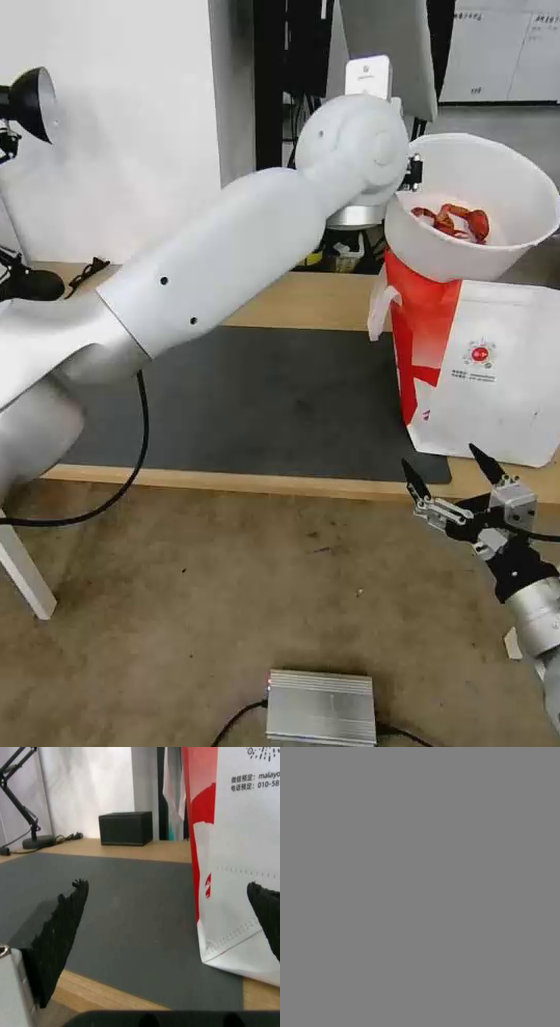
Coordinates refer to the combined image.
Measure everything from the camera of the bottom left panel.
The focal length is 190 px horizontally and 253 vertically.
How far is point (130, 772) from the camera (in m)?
0.835
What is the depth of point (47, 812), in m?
1.042
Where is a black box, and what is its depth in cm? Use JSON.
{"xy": [125, 828], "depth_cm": 77.4}
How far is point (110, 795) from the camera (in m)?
0.902
